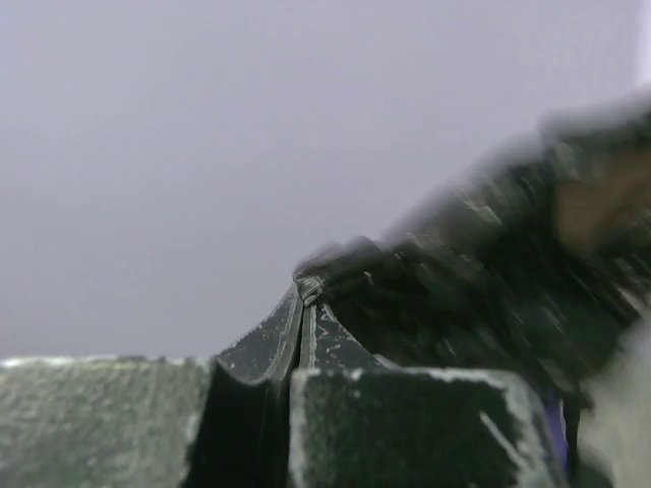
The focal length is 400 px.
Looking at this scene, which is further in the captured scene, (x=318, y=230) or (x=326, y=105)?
(x=318, y=230)

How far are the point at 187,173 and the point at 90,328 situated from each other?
9.41 inches

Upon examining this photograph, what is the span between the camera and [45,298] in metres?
0.482

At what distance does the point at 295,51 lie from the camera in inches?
18.97

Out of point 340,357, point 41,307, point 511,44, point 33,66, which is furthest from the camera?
point 511,44

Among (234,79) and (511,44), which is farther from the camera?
(511,44)

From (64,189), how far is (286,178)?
0.862ft

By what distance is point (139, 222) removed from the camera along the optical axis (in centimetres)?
49.4

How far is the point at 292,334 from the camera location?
96 mm

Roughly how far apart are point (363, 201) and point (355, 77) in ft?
0.560

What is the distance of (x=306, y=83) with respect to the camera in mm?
502

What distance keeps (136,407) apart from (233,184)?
1.653 ft

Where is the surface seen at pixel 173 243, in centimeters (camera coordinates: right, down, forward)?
(-19.6, -0.4, 51.7)

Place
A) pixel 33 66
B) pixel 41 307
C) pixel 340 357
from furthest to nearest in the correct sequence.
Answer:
pixel 41 307 → pixel 33 66 → pixel 340 357

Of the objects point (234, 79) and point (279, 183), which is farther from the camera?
point (279, 183)

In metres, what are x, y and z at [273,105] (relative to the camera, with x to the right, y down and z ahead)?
(-0.064, -0.177, 0.498)

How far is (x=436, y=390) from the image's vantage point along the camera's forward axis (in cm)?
3.3

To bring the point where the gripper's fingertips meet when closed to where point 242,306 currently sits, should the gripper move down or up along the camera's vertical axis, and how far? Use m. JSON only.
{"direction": "down", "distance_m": 0.069}

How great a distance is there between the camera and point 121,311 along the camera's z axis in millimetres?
520

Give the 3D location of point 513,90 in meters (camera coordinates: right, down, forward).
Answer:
(0.285, -0.234, 0.595)

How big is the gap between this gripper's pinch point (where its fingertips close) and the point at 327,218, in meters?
0.431

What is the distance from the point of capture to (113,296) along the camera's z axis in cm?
51.2

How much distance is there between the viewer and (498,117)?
1.994 feet

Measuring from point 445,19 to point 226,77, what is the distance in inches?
11.58

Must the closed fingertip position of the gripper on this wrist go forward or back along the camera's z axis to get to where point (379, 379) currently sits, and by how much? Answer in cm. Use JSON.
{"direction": "back", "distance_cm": 11.6}

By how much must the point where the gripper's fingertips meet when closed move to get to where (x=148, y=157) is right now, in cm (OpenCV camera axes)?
(-20.4, -12.4, 32.2)
